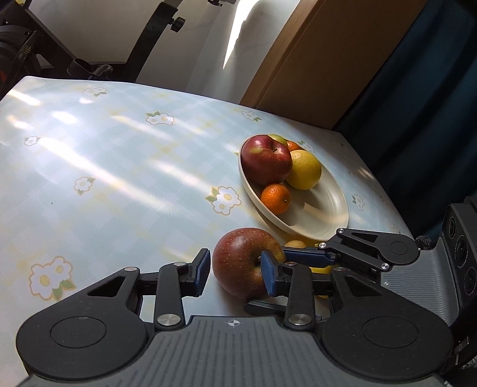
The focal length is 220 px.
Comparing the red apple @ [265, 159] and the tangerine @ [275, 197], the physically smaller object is the tangerine.
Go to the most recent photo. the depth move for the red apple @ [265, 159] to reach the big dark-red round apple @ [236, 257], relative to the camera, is closer
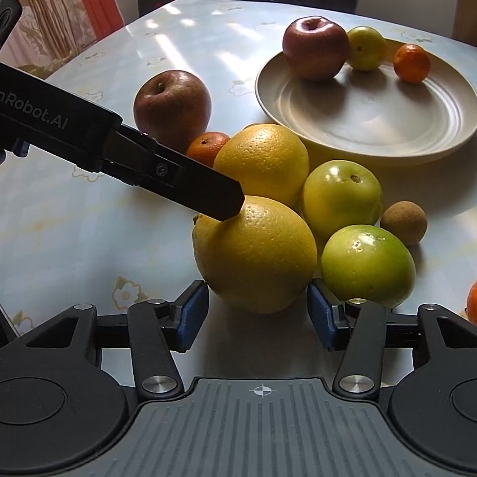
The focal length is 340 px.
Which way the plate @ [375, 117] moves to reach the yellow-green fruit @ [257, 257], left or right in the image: left.
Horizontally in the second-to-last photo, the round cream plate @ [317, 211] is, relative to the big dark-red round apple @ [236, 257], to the right.
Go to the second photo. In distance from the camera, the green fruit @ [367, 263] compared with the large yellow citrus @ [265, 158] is closer.
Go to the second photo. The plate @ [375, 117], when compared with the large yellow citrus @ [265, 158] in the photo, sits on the right.
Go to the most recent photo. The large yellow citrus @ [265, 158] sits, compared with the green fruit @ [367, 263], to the left in the photo.
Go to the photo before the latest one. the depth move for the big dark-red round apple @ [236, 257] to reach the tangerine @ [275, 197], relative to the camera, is farther
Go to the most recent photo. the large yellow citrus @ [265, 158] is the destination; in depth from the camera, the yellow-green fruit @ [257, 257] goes farther
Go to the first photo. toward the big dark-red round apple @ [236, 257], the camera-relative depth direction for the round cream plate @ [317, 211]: closer
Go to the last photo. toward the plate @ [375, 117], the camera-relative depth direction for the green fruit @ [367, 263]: farther
